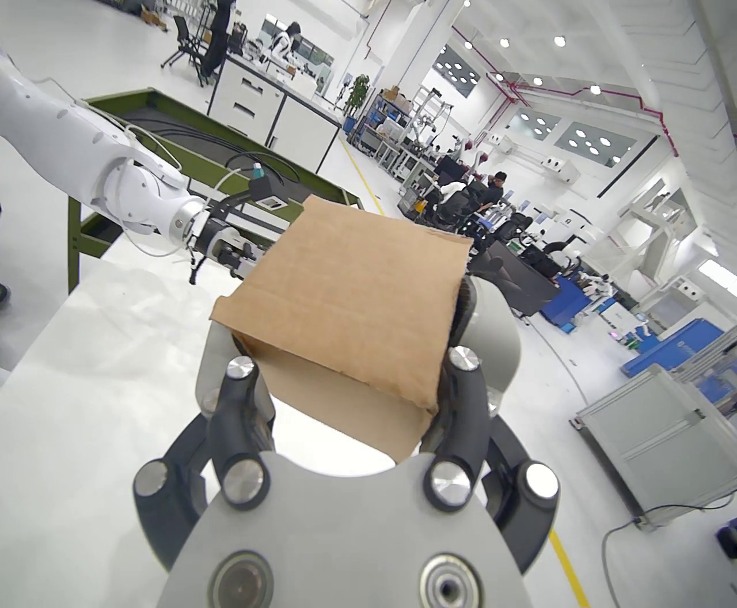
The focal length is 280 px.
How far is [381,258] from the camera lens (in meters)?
0.113

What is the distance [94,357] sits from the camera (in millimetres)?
385

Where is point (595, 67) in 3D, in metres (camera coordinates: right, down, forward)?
(4.230, -3.900, 4.254)

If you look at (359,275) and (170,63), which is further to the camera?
(170,63)

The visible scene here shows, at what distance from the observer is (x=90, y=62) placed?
7.911 feet

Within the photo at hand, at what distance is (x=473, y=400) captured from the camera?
0.237 feet

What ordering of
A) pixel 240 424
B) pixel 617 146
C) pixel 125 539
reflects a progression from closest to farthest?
pixel 240 424 < pixel 125 539 < pixel 617 146

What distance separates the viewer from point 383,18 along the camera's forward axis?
5328 millimetres

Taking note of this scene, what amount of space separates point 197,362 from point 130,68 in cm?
416.2

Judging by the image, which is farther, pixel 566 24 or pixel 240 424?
pixel 566 24

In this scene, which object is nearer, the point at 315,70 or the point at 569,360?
the point at 569,360

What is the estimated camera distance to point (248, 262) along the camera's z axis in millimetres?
351

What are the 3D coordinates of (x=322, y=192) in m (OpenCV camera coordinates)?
(-0.119, -0.356, 0.989)

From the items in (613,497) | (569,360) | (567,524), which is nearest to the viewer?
(567,524)

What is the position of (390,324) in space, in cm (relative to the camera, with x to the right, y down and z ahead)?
(1.2, 1.1, 9.3)

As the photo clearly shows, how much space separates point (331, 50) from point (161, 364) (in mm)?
7308

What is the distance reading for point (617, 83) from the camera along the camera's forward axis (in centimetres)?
414.5

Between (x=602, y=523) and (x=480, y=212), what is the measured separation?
4205 millimetres

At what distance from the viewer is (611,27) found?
296.1 centimetres

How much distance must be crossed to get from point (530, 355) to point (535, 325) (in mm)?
1113

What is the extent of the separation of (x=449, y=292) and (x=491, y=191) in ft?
15.564

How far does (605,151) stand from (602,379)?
4.990m

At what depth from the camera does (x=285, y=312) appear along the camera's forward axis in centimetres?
9.7
